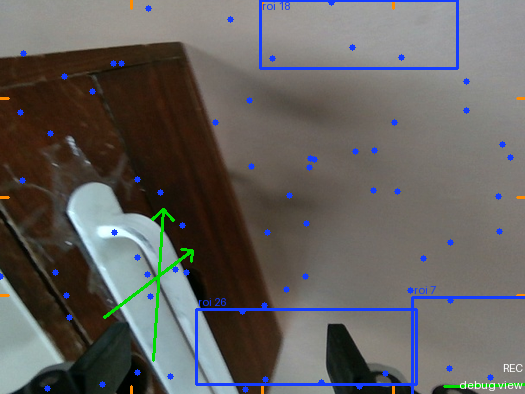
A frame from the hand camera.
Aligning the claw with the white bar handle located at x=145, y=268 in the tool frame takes 2.0 inches left and 0.3 inches up.
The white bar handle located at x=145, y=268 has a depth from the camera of 7.9 inches.
